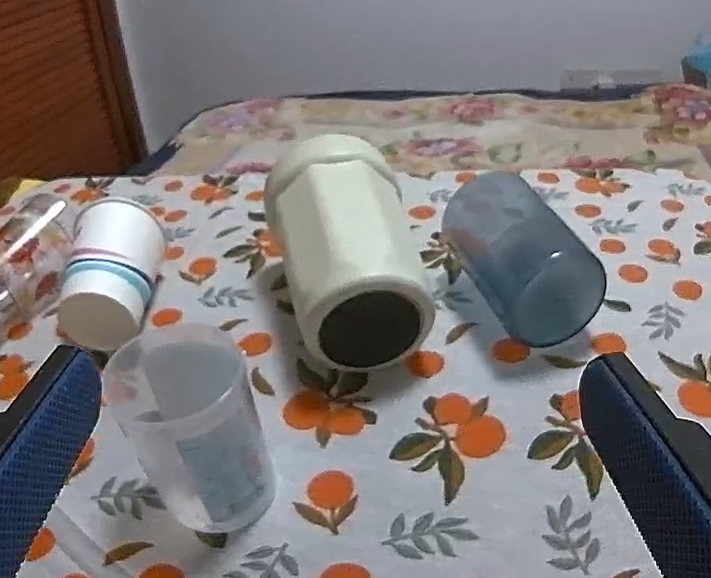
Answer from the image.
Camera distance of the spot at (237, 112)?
approx. 146.8 cm

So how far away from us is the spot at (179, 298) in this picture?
approx. 39.1 cm

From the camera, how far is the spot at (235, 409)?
approx. 21.3 cm

